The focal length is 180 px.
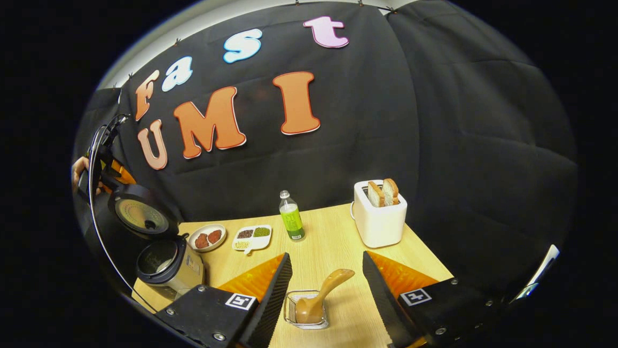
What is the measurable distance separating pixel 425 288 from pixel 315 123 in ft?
2.314

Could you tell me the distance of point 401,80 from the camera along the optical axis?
61.7cm

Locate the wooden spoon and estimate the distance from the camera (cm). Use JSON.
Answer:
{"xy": [321, 298], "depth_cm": 22.4}

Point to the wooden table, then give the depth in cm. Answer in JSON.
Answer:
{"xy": [342, 240], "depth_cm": 52.8}

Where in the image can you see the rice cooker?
(169,261)

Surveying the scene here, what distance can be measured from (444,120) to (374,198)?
20.96 inches

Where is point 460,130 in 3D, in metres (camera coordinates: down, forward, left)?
(-0.213, 0.465, -0.608)

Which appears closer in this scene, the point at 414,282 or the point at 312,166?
the point at 414,282

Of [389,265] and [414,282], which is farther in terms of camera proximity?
[389,265]

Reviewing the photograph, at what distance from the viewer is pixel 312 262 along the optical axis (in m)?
0.450

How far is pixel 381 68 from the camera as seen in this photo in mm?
603

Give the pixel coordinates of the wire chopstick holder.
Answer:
(291,319)

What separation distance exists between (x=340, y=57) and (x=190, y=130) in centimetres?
78.8

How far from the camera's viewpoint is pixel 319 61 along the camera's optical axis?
23.47 inches

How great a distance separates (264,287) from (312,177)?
68.7 centimetres

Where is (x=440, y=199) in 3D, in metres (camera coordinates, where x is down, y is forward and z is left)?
(0.127, 0.607, -0.604)

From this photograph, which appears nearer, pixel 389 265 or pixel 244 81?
pixel 389 265

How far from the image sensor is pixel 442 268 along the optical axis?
282 mm

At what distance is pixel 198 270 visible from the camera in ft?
1.174

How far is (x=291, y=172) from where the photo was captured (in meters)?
0.758

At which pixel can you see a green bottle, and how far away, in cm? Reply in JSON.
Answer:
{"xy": [290, 217], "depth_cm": 53.2}

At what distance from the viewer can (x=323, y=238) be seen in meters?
0.558
